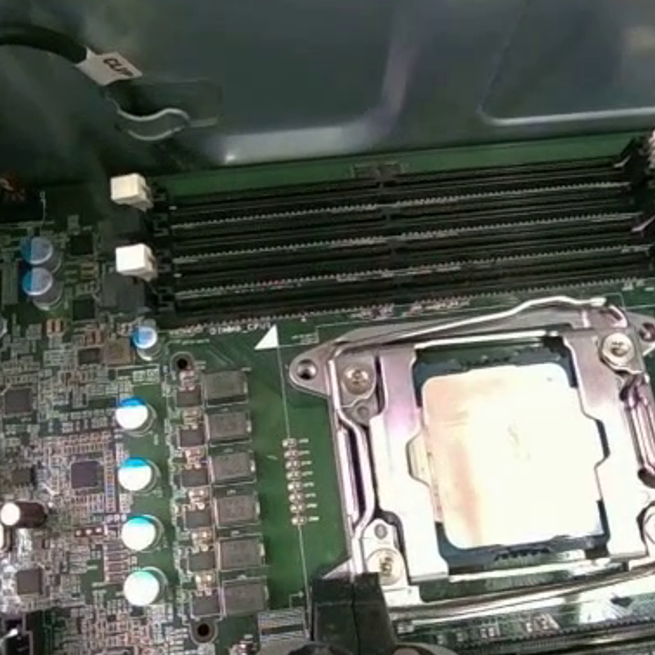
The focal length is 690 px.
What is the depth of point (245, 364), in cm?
18.2
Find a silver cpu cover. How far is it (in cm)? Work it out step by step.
Location: (503, 458)
Edge pixels: (482, 314), (529, 604)
Span in pixels = sqrt((529 - 482)^2 + (604 - 314)^2) = 294 px
Physical span: about 7.3 cm
Distance = focal length * physical span / span in pixels = 690 * 7.3 / 294 = 17.1 cm
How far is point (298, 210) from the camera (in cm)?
19.3
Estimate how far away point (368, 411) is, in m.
0.175
